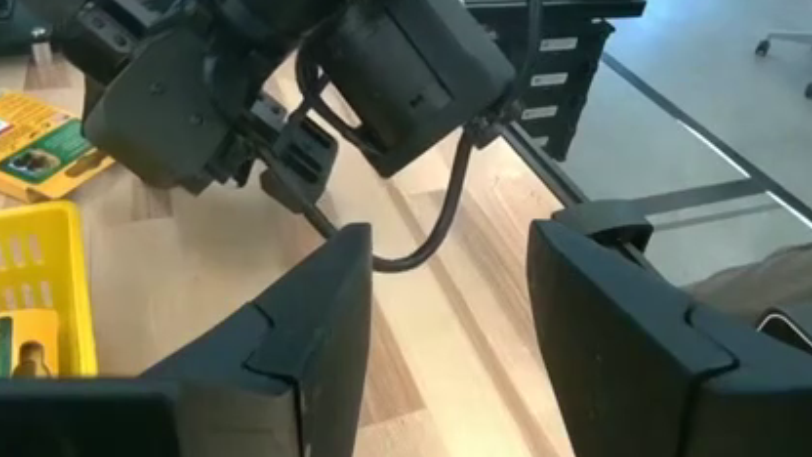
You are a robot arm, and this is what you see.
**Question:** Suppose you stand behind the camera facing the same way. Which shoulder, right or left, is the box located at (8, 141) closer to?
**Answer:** left

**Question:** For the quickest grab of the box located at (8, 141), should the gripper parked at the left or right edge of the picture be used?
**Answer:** left

